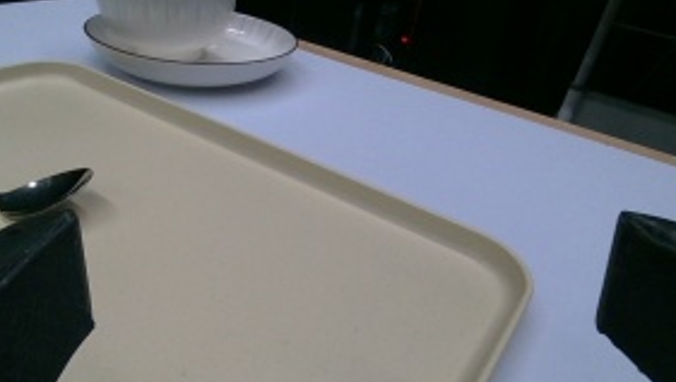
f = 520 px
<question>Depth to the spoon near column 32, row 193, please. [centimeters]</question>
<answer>23.6 cm</answer>
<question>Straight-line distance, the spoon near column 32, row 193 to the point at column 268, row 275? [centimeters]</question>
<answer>12.1 cm</answer>
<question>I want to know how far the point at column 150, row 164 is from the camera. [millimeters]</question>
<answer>290 mm</answer>
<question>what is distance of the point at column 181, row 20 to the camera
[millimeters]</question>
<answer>391 mm</answer>
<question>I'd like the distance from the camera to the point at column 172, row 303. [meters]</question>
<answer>0.201 m</answer>
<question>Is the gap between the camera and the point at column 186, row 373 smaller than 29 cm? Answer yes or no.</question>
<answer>yes</answer>
